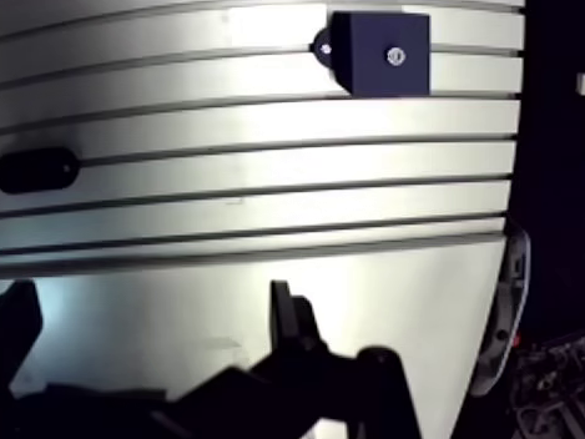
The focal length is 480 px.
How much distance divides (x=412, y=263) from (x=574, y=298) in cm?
186.4

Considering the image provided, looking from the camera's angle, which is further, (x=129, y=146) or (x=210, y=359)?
(x=210, y=359)

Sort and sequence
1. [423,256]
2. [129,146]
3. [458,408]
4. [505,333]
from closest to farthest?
[129,146] < [423,256] < [505,333] < [458,408]

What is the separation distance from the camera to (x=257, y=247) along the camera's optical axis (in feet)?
1.787

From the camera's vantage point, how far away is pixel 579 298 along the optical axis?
196.9 cm

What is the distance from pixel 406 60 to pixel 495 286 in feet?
1.174

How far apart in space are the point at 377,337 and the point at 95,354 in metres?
0.373

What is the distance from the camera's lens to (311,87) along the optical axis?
0.472 metres

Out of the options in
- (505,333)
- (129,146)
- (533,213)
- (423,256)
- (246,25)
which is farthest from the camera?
(533,213)

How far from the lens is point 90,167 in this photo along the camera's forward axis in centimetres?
47.8

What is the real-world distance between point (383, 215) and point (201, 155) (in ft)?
0.707

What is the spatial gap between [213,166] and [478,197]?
0.315 m

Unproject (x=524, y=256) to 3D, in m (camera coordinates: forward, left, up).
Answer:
(0.578, -0.308, -0.046)

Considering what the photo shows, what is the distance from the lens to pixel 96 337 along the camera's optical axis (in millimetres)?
559

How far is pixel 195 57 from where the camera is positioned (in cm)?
44.8

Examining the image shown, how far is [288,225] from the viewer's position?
1.758 ft

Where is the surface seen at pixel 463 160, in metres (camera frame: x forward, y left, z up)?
(0.527, -0.199, 0.069)

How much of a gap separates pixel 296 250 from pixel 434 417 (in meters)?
0.399

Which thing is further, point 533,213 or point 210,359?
point 533,213

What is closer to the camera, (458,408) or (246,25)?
(246,25)

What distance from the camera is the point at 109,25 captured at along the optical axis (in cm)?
41.5

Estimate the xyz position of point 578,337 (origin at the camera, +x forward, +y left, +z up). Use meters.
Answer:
(1.965, -1.400, -0.546)

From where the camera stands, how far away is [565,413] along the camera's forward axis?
73.40 inches
